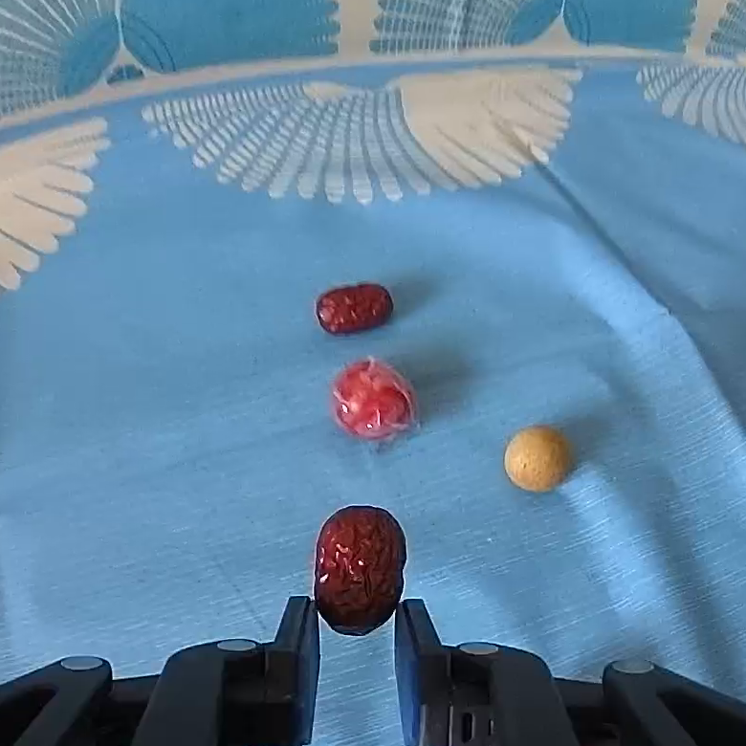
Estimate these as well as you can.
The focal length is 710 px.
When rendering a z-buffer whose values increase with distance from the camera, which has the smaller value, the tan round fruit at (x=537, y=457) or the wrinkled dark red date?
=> The wrinkled dark red date
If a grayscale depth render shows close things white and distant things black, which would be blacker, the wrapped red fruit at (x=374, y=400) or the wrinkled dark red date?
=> The wrapped red fruit
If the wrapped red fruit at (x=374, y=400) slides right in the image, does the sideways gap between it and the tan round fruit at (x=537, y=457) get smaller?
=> Yes
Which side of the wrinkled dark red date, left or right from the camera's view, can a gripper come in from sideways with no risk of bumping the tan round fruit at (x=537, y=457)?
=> Left
